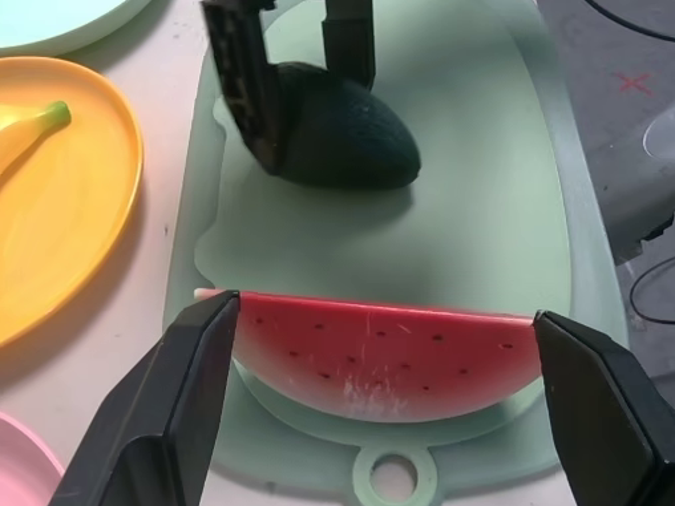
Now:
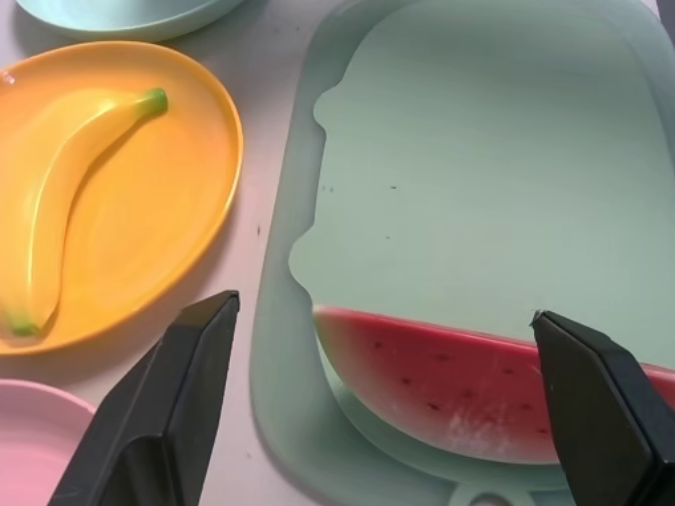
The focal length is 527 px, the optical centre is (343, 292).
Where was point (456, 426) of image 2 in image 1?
[350, 393]
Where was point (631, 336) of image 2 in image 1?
[516, 295]
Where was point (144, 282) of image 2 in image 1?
[53, 289]
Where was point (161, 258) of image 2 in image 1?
[70, 265]
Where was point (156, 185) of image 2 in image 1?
[62, 195]
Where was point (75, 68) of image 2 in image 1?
out of view
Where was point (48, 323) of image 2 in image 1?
out of view
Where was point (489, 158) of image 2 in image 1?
hidden
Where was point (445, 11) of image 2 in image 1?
hidden
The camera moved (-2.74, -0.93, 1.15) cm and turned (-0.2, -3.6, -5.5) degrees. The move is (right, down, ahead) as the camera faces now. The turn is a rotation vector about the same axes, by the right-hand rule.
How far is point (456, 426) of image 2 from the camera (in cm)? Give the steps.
Match in image 1: (350, 393)
Lens distortion: small
Without the rotation = (350, 393) rotated by (0.2, 3.6, 5.5) degrees = (373, 393)
Shift in x = 373 − 456 = -83 px
Pixels from centre = 373 − 343 = 30 px
Depth = (focal length × move right − pixels from centre × move ahead) ÷ shift = (527 × (-2.74) − 30 × 1.15) ÷ (-83) = (-1443.98 − 34.5) ÷ (-83) = -1478.48 ÷ (-83) = 17.8 cm
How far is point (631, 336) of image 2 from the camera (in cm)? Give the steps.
Match in image 1: (516, 295)
Lens distortion: small
Without the rotation = (516, 295) rotated by (0.2, 3.6, 5.5) degrees = (552, 312)
Shift in x = 552 − 631 = -79 px
Pixels from centre = 552 − 343 = 209 px
Depth = (focal length × move right − pixels from centre × move ahead) ÷ shift = (527 × (-2.74) − 209 × 1.15) ÷ (-79) = (-1443.98 − 240.35) ÷ (-79) = -1684.33 ÷ (-79) = 21.3 cm
